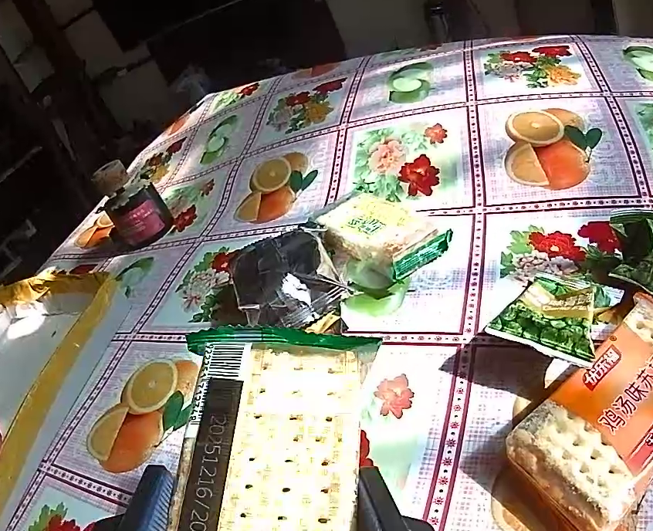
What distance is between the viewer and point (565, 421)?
0.546 feet

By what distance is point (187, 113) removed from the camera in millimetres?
699

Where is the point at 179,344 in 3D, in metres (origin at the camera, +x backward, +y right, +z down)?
(-0.318, -0.103, 0.054)

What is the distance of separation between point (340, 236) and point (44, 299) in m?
0.302

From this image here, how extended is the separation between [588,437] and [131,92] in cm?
311.6

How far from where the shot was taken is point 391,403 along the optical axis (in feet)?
0.740

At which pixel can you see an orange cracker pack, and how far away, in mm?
(620, 424), 156 mm

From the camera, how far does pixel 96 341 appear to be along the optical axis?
13.18 inches

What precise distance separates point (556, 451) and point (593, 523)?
33 millimetres

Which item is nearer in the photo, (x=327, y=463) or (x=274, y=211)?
(x=327, y=463)

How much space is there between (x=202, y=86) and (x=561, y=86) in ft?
7.541

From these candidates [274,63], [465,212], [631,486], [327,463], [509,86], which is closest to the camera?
[327,463]

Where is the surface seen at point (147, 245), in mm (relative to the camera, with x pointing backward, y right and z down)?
(-470, -185, -25)

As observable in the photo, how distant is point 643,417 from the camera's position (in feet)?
0.505

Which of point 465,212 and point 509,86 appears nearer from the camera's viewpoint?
point 465,212

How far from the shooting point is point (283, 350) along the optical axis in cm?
13.6

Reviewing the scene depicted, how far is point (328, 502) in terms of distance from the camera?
0.101 metres

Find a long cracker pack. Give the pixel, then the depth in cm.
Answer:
(265, 507), 9.9 cm

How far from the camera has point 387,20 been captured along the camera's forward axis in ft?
7.168
